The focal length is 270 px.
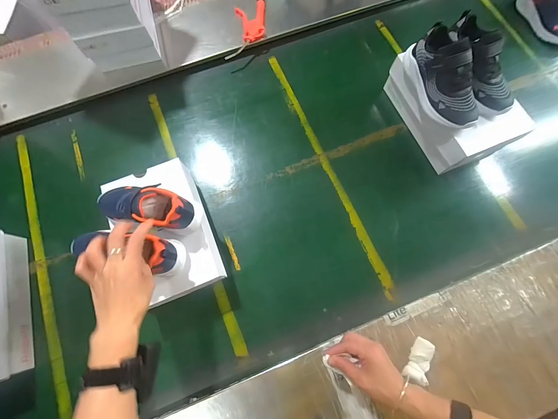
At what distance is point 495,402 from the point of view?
20.97 inches

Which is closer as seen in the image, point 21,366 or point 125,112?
point 21,366

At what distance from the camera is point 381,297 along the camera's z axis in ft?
2.140

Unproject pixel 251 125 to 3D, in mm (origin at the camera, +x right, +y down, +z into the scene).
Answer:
(-73, -225, 714)

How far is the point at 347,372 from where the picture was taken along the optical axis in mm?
431

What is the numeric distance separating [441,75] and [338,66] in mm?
330

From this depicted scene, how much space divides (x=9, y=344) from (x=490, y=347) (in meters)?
0.957

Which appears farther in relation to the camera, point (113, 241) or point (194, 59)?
point (194, 59)

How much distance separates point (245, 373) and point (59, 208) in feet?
1.929

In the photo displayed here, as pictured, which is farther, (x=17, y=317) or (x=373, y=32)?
(x=373, y=32)

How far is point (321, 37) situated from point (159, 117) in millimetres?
522

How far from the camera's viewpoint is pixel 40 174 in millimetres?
678

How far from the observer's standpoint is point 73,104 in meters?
0.714

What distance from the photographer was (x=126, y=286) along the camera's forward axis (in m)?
0.363

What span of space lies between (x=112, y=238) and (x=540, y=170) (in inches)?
46.07

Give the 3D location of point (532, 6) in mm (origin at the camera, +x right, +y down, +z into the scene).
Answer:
(793, -634, 828)

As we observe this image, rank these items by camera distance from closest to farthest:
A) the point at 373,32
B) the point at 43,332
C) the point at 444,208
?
the point at 43,332 < the point at 444,208 < the point at 373,32

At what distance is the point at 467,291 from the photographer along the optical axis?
0.576 m

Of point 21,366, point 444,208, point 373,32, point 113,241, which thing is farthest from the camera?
point 373,32

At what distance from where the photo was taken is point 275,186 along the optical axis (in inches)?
26.31

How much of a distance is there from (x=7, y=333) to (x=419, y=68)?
3.259 feet

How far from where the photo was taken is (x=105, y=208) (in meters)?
0.486

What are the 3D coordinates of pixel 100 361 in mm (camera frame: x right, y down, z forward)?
(-217, 184, 324)
